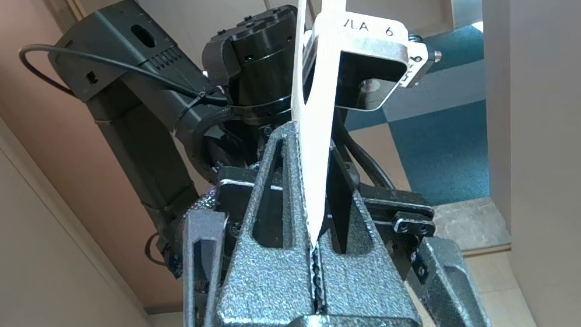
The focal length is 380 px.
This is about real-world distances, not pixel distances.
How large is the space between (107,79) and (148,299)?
1.190 meters

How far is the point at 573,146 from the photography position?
1.980 ft

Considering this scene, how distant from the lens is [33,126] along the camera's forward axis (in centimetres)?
94.6

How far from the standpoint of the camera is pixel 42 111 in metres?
0.922

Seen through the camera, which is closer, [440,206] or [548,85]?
[548,85]

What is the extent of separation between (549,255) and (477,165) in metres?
0.778

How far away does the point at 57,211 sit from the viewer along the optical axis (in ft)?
3.398

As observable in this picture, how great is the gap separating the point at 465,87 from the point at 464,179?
747 millimetres

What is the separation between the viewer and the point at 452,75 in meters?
2.190

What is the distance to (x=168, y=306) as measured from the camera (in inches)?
52.63

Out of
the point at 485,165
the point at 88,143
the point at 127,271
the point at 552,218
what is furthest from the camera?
the point at 485,165

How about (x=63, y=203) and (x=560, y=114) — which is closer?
(x=560, y=114)

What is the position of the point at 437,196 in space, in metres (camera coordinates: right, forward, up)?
(0.554, 1.480, -0.123)

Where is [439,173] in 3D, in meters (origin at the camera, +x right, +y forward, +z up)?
(0.596, 1.578, -0.039)

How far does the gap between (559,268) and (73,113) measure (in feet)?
3.715

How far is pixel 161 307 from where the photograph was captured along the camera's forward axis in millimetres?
1339

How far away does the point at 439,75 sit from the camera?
225.5 centimetres

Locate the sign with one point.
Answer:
[322,62]
